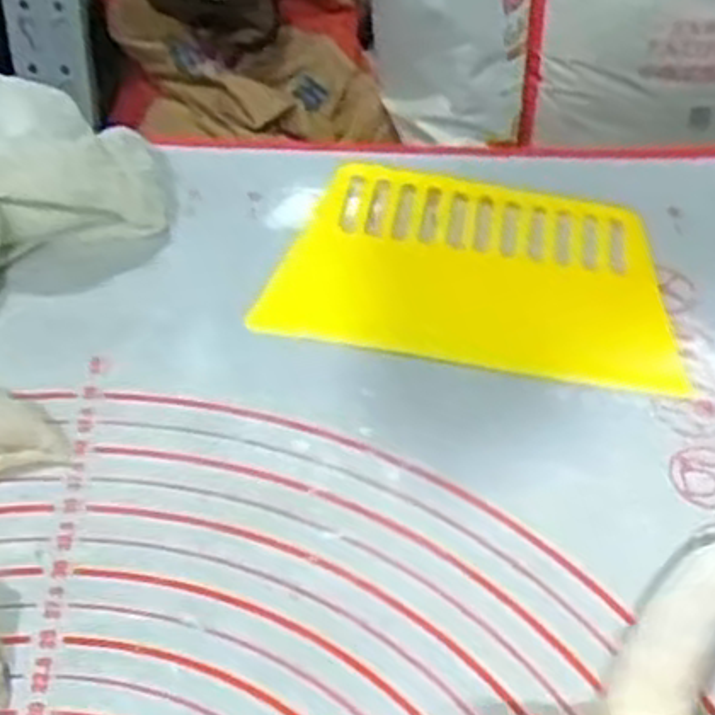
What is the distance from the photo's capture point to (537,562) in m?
0.396

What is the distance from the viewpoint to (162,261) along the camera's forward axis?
499 mm

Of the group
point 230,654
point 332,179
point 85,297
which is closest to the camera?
point 230,654

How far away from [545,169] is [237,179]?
0.440ft

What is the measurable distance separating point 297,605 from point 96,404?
0.110 metres

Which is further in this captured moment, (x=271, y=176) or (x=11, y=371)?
(x=271, y=176)

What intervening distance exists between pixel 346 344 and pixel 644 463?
4.58 inches

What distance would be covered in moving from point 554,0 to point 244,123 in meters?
0.365

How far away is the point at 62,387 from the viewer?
0.441 meters

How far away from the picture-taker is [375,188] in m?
0.523

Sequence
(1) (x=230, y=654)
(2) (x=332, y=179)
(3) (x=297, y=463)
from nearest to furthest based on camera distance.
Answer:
(1) (x=230, y=654) → (3) (x=297, y=463) → (2) (x=332, y=179)

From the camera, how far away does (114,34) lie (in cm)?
139.8

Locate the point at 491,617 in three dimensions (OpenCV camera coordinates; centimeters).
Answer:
(4.2, 8.1, 38.1)

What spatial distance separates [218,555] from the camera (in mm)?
392

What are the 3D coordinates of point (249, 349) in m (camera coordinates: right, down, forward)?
(-0.040, -0.003, 0.459)

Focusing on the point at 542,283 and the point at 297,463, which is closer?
the point at 297,463

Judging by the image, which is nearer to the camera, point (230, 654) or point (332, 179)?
point (230, 654)

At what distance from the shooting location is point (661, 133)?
4.804 feet

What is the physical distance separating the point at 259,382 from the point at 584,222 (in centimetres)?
16.4

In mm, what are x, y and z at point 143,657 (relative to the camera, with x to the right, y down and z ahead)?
(-64, 90, 365)

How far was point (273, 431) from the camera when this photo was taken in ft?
1.413

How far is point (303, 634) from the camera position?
37.5 centimetres

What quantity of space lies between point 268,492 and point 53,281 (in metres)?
0.134
